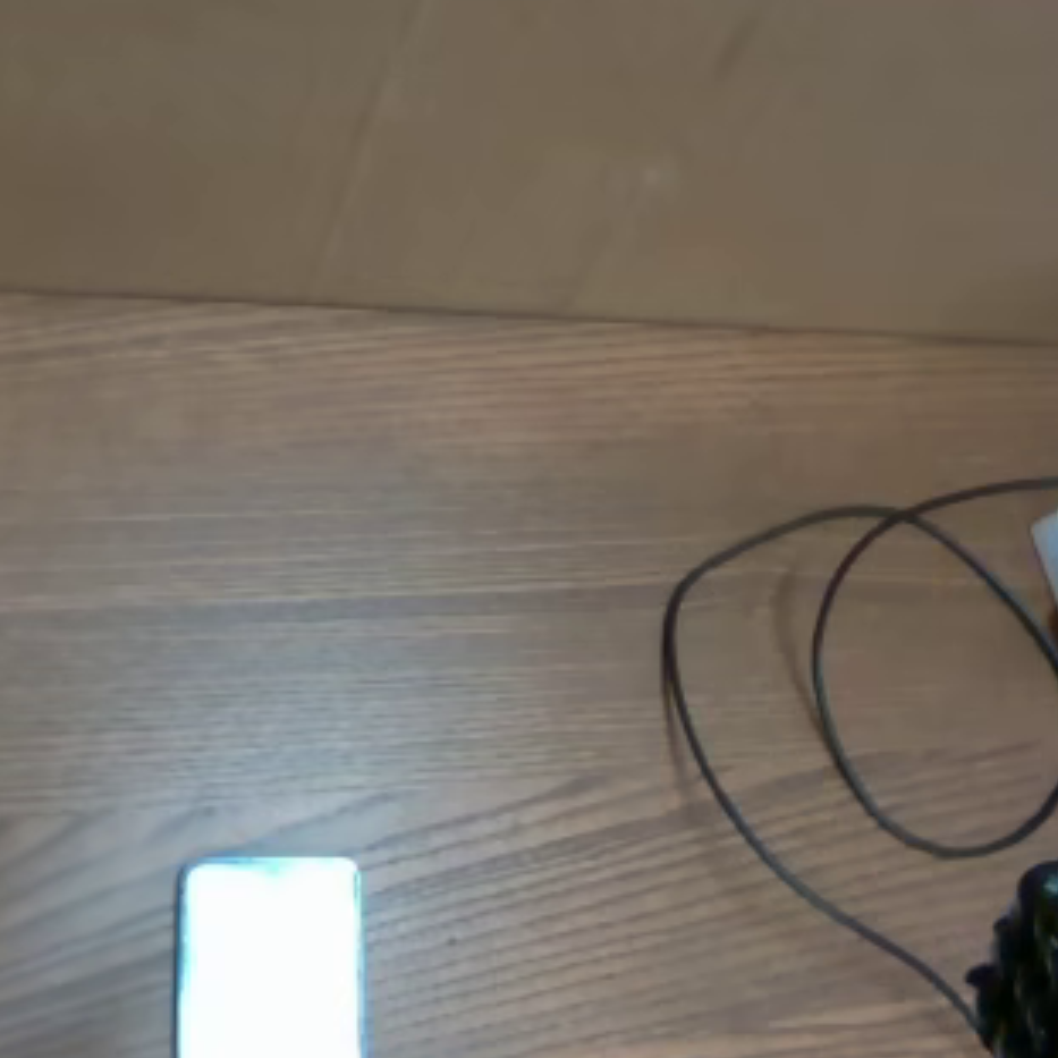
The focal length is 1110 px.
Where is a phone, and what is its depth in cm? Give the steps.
Position in the image: (270, 930)
Endpoints: (178, 1013), (362, 1013)
Span in pixels = 362 - 178 = 184 px
True span: about 7.5 cm
Distance = focal length * true span / span in pixels = 1110 * 7.5 / 184 = 45.2 cm
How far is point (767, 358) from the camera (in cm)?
65.8
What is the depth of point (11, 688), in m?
0.475
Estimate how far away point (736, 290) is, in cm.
62.3
